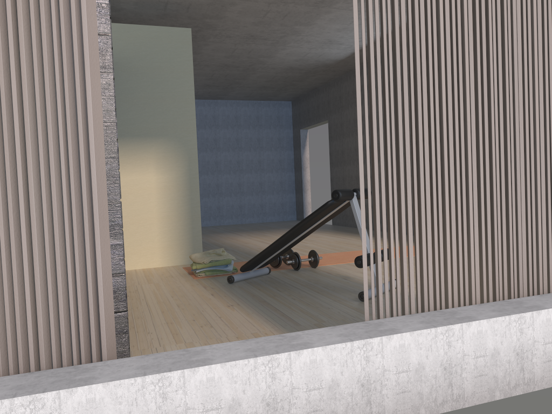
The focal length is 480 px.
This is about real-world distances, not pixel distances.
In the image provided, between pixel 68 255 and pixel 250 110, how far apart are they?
958 centimetres

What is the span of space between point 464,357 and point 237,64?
261 inches

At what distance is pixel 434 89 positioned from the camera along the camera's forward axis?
6.35 feet

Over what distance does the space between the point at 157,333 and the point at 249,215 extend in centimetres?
818

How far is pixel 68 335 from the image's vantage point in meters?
1.50

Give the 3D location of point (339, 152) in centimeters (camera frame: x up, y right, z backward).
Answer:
(102, 119, -897)

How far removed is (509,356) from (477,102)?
3.35 ft

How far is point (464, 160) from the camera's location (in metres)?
2.01

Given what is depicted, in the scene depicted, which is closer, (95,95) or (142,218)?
(95,95)

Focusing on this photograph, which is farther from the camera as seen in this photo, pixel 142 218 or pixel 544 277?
pixel 142 218

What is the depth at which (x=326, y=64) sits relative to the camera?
7.85m

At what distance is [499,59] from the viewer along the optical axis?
2018mm

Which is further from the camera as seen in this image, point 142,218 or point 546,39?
point 142,218

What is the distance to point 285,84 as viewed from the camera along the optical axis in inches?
364

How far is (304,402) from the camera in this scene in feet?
5.01

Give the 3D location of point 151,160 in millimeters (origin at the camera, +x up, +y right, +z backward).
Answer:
(480, -1301, -4983)

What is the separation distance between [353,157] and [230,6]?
13.1ft

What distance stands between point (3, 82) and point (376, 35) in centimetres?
129

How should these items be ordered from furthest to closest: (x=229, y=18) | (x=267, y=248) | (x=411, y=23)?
(x=229, y=18), (x=267, y=248), (x=411, y=23)

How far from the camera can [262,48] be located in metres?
6.81

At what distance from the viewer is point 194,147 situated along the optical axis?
16.8 ft

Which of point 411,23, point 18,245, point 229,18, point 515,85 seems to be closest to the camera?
point 18,245

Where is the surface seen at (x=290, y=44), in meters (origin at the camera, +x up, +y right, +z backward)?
(2.27, 0.21, -6.67)
